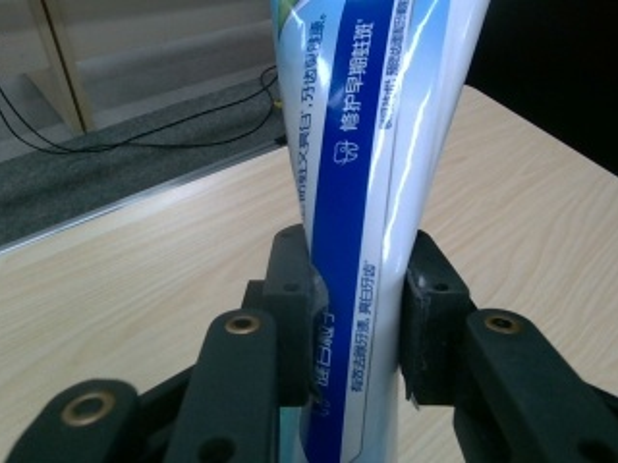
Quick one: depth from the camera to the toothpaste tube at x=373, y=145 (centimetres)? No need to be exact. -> 8cm.
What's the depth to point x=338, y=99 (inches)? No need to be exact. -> 3in.
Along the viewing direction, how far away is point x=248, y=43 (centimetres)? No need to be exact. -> 201cm.
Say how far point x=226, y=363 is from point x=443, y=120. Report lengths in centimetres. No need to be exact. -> 6cm.
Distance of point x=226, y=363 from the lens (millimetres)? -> 62mm.
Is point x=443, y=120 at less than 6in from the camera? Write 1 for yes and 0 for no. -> 1
